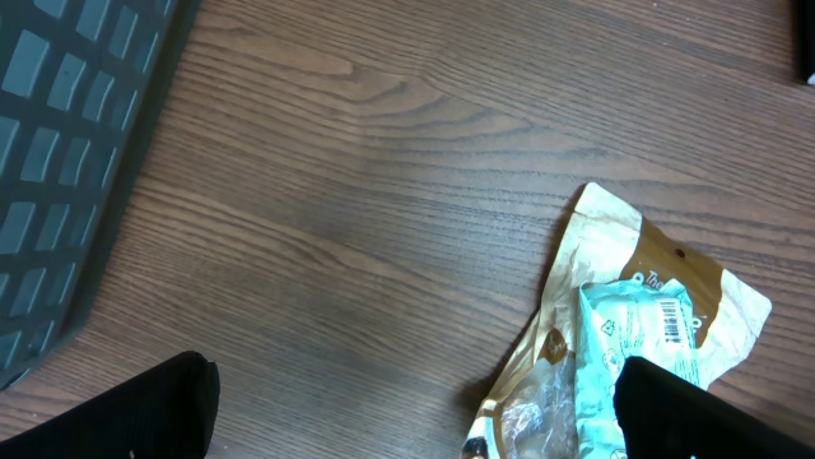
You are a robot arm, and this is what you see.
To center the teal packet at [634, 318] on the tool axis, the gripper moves 5.2 in to the right and 3.1 in down.
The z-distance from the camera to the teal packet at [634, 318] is 9.4 in.
